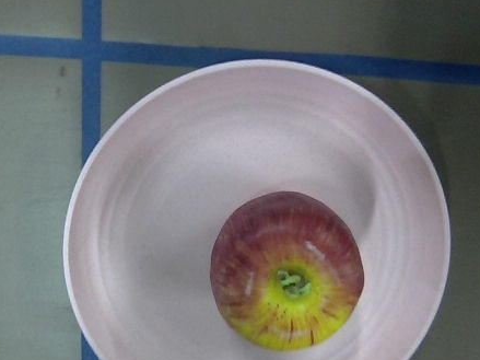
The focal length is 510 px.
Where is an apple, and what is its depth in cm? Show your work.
Location: (285, 271)
Opposite edges: (251, 341), (320, 203)
Size in the image = sqrt((320 - 251)**2 + (341 - 203)**2) = 154 px
Physical size ~ 6.9 cm
Depth = focal length * physical size / size in the image = 510 * 6.9 / 154 = 22.9 cm
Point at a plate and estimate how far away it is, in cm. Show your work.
Location: (240, 130)
Opposite edges: (63, 246), (448, 246)
Size in the image = 448 - 63 = 385 px
Physical size ~ 19.7 cm
Depth = focal length * physical size / size in the image = 510 * 19.7 / 385 = 26.1 cm
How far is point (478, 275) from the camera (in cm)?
29.0
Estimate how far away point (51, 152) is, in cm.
27.3
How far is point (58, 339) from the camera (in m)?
0.301
